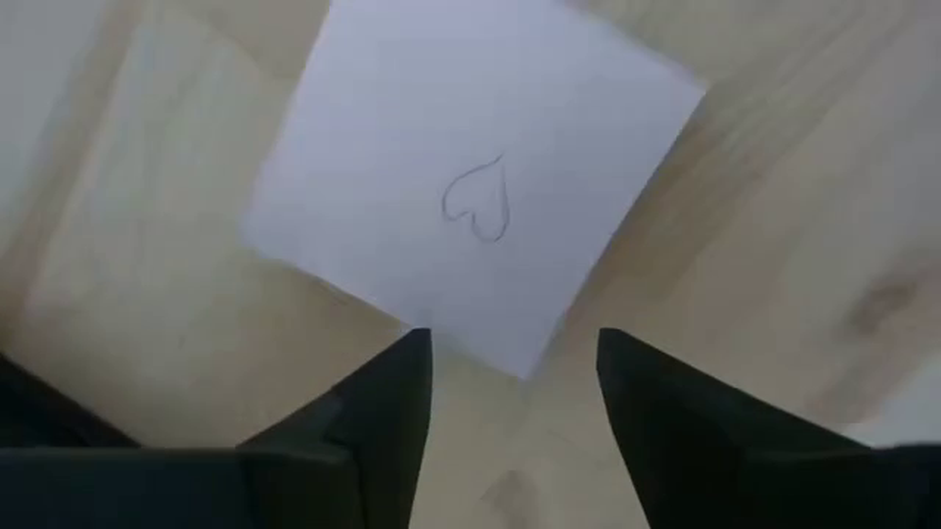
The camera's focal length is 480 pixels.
distance from fingertips to the heart near (481, 202) in centimetres? No need to be exact. Return JSON. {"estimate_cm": 4}
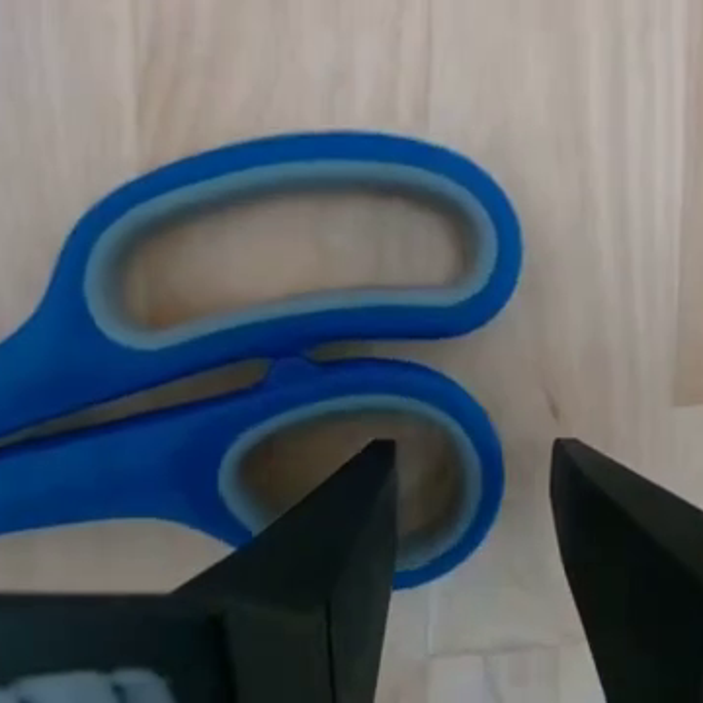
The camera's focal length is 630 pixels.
distance from fingertips to the blue-handled scissors near (155, 360) in centimetres? No need to be exact. Return JSON. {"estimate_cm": 5}
